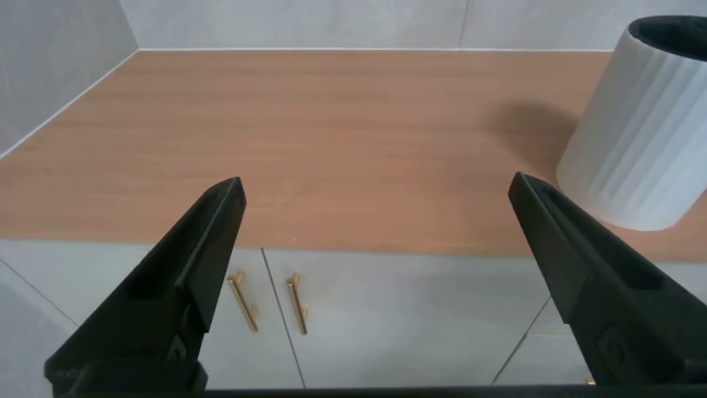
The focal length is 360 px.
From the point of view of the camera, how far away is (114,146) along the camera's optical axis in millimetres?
598

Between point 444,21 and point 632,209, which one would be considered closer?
point 632,209

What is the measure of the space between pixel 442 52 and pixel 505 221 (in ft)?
1.846

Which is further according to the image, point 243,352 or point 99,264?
point 243,352

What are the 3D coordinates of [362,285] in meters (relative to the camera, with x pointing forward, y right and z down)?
(0.494, 0.016, 0.115)

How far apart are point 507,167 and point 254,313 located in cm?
45.2

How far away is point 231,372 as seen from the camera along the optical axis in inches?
32.41

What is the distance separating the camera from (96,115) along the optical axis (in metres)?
0.677

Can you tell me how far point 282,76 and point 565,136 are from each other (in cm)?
55.7

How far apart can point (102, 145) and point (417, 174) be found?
524 mm

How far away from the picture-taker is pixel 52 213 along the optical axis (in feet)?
1.600

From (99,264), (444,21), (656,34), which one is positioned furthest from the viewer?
(444,21)

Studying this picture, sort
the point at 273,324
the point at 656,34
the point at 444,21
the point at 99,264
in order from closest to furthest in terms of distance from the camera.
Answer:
the point at 656,34, the point at 99,264, the point at 273,324, the point at 444,21

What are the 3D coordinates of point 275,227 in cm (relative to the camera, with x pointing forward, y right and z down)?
(45.5, -9.5, 3.2)

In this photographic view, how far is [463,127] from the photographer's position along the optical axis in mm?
611

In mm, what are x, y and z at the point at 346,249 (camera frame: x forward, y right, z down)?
(429, -6, 56)

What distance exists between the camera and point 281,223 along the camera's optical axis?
1.503 ft

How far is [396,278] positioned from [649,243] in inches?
11.98

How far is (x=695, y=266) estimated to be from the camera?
412 mm

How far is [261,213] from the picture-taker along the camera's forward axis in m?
0.472

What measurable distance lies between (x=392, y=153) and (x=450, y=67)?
0.351m

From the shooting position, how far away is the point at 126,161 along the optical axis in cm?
56.6

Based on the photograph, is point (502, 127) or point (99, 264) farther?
point (502, 127)
